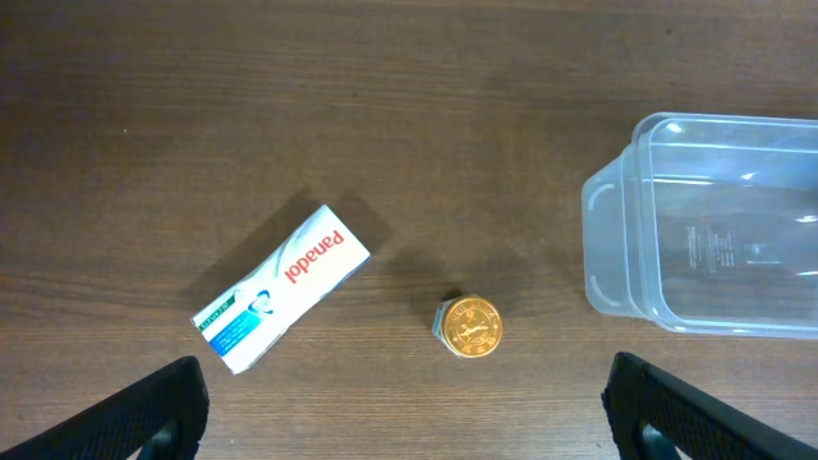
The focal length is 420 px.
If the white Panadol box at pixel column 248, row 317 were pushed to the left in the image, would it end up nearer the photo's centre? no
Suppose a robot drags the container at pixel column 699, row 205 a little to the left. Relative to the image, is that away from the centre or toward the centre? toward the centre
